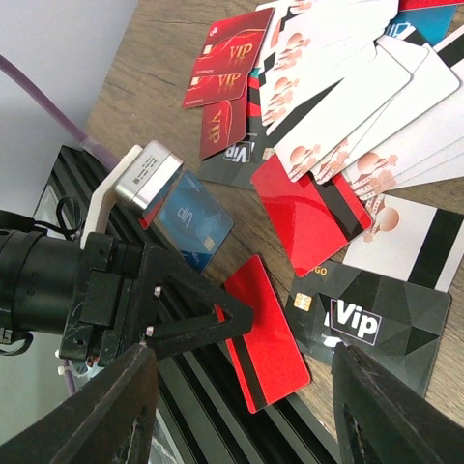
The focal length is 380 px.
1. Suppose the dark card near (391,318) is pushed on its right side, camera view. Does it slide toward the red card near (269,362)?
yes
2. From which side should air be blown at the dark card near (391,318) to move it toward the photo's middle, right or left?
right
